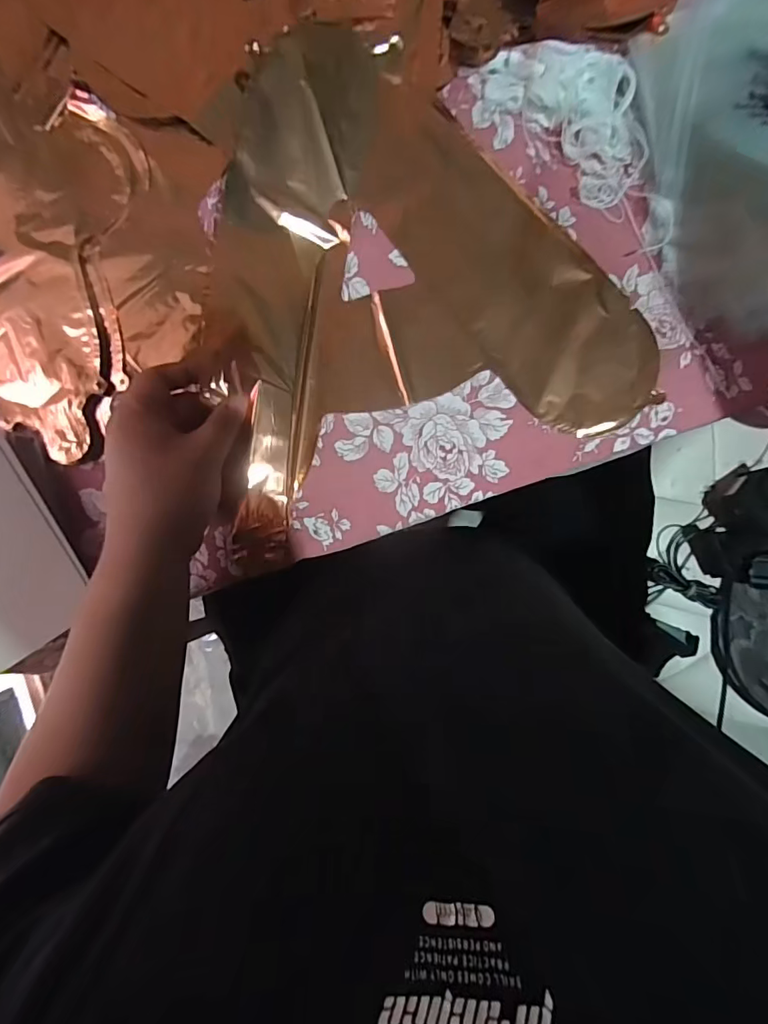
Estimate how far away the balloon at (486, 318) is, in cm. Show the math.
Opposite edges: (283, 37), (279, 564)
True size ≈ 42.0 cm
Apparent size = √((283 - 279)² + (564 - 37)²) = 527 px
Focal length ≈ 470 px
Depth = focal length × true size / apparent size = 470 × 42.0 / 527 = 37.5 cm
